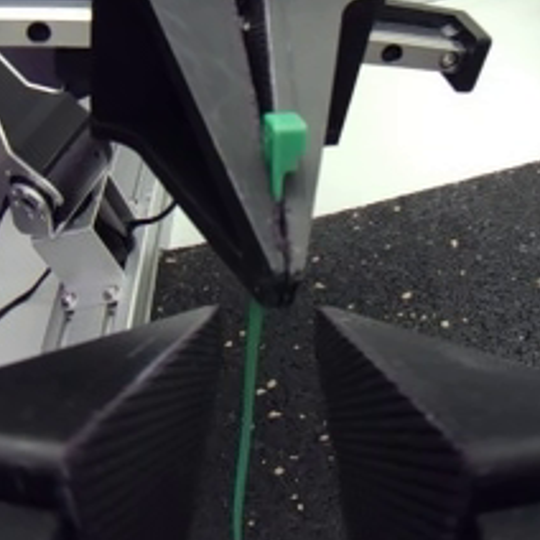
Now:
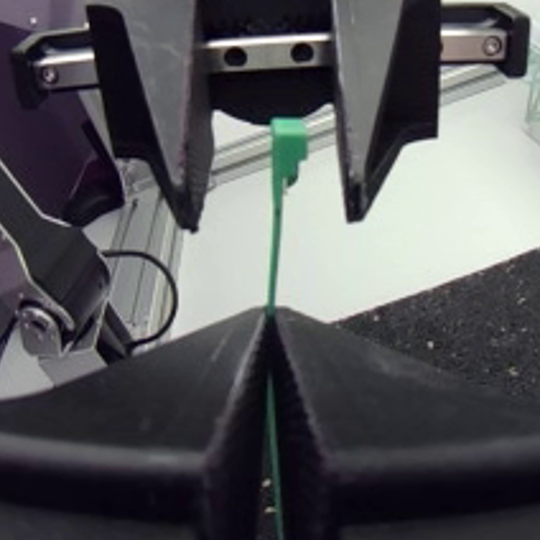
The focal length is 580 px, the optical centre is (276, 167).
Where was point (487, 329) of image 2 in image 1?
[515, 233]
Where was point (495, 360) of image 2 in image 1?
[523, 267]
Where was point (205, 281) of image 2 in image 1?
hidden
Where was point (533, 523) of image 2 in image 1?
on the gripper
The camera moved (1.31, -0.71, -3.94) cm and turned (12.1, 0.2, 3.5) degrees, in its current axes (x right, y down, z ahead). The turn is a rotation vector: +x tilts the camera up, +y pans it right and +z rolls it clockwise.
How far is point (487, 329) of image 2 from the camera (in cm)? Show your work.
In image 1: (515, 233)
Lens distortion: too large to triangulate
Depth by eye ≈ 40.5 cm
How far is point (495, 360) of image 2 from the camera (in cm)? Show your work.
In image 1: (523, 267)
Lens distortion: too large to triangulate
Depth by eye ≈ 37.7 cm
